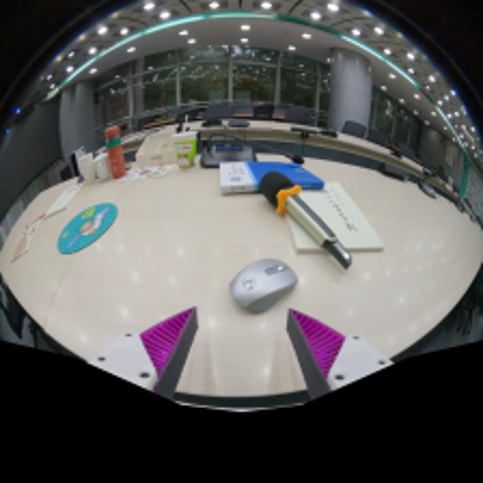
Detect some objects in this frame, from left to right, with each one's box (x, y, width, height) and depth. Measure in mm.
- white cup: [93, 153, 19, 28], 563 mm
- red bottle: [106, 125, 19, 54], 510 mm
- beige box: [136, 132, 41, 34], 688 mm
- blue book: [220, 162, 103, 32], 511 mm
- silver computer mouse: [231, 259, 67, 54], 237 mm
- black microphone: [259, 172, 92, 98], 384 mm
- white notebook: [285, 183, 99, 69], 435 mm

